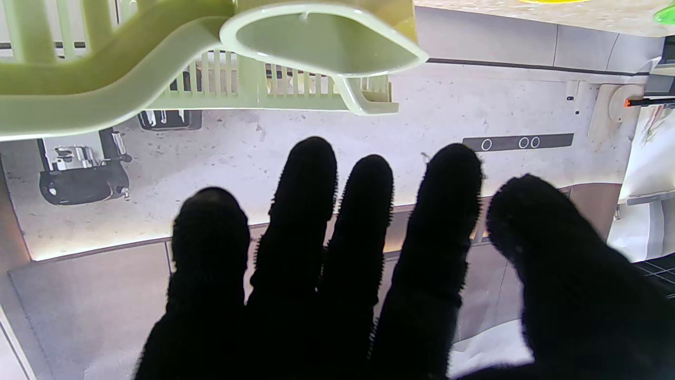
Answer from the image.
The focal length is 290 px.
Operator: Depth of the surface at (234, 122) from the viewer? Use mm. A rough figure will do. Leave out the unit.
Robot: 509
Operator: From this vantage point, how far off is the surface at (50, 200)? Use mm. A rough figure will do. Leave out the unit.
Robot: 432
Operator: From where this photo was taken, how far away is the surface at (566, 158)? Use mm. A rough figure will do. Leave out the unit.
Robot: 842
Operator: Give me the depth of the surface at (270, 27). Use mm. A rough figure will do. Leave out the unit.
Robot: 160
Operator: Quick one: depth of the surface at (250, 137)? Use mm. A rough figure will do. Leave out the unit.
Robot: 526
